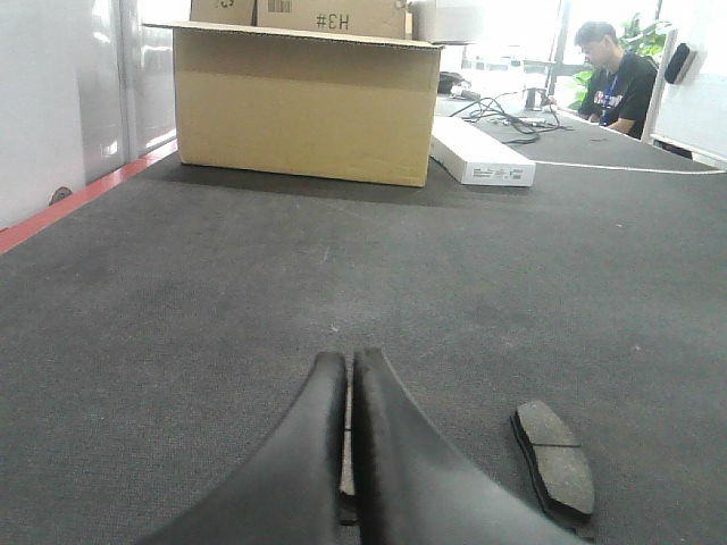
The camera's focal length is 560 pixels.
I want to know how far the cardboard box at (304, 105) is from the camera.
In camera coordinates, the cardboard box at (304, 105) has a depth of 975 mm.
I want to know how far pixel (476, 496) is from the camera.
In camera coordinates, pixel (476, 496) has a depth of 71 mm.
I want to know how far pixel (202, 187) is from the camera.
In camera coordinates, pixel (202, 187) has a depth of 910 mm.
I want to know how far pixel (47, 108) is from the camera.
In camera coordinates, pixel (47, 108) has a depth of 797 mm.
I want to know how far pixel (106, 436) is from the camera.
In camera coordinates, pixel (106, 436) has a depth of 361 mm.
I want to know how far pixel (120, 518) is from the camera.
In camera coordinates, pixel (120, 518) has a depth of 304 mm.
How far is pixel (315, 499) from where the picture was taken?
Pixel (315, 499) sits 70 mm from the camera.
